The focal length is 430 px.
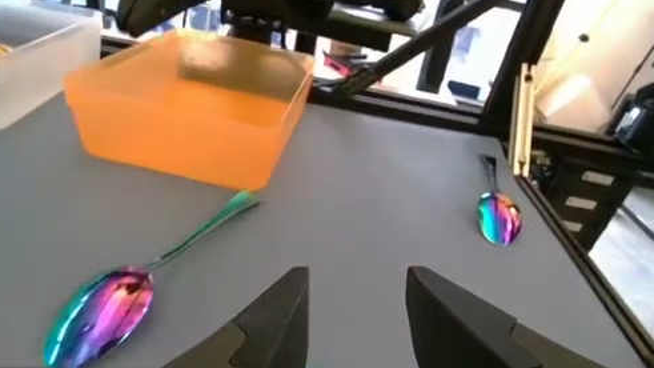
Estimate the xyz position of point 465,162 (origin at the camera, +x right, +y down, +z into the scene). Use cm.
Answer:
(16.9, -2.6, 53.3)

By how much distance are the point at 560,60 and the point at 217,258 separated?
3.068 metres

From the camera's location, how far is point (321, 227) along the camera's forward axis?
0.358 meters

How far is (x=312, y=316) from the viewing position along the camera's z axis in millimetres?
272

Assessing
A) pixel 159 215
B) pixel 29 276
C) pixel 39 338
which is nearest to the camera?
pixel 39 338

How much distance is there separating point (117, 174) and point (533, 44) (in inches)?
20.01

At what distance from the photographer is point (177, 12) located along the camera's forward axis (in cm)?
23.5

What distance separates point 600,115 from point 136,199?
322.4 cm

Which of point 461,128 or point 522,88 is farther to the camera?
point 461,128

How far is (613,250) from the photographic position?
2.079m

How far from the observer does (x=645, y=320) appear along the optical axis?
5.402 ft

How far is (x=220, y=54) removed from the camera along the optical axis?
564 mm

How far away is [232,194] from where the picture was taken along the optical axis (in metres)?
0.372

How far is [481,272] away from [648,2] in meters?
3.199

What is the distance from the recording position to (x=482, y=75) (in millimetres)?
3309

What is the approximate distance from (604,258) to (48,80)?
88.68 inches

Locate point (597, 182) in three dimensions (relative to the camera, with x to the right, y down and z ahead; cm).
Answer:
(39.5, -0.2, 63.7)

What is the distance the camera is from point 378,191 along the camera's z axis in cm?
42.9

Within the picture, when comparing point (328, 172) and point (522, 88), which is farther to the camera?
point (522, 88)

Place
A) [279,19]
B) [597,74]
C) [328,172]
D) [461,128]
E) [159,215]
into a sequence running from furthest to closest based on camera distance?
[597,74] → [461,128] → [279,19] → [328,172] → [159,215]

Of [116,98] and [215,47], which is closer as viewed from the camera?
[116,98]

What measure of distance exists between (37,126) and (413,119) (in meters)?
0.448

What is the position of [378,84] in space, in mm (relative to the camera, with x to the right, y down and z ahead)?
(79, -150, 668)
